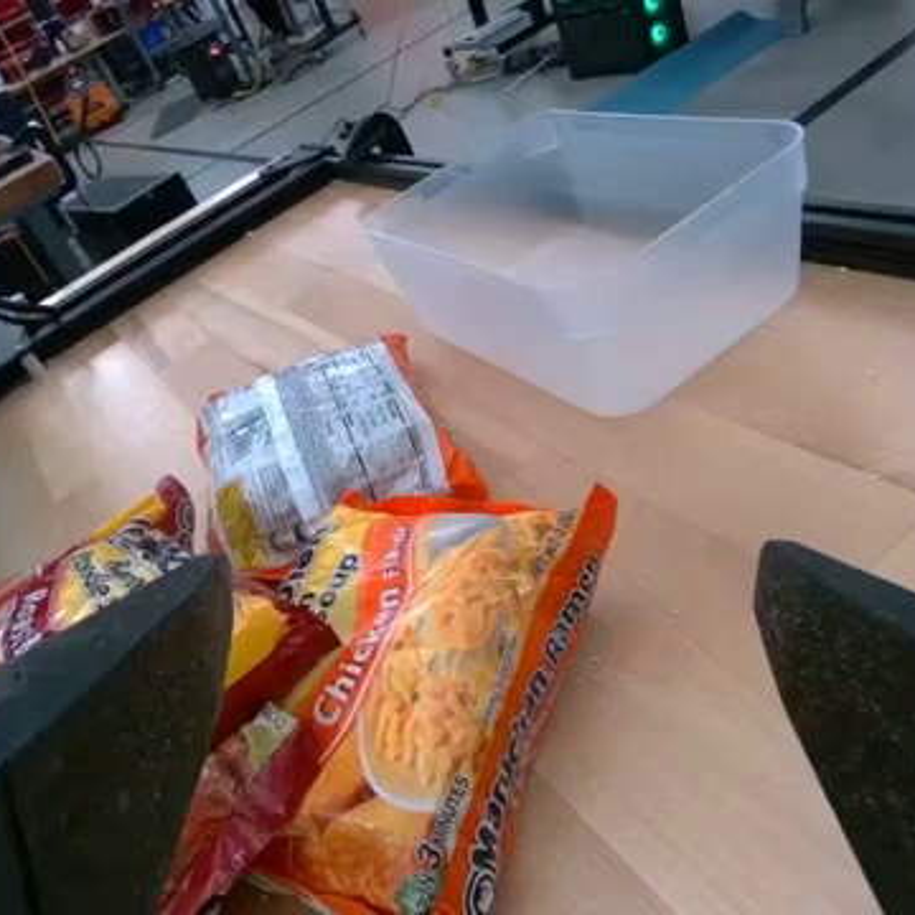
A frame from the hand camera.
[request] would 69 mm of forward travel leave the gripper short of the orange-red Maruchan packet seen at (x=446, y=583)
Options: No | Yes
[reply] Yes
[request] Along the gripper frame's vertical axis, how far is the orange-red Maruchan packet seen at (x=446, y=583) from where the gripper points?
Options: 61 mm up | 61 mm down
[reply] 61 mm down
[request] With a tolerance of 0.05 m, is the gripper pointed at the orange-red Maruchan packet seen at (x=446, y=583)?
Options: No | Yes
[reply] No
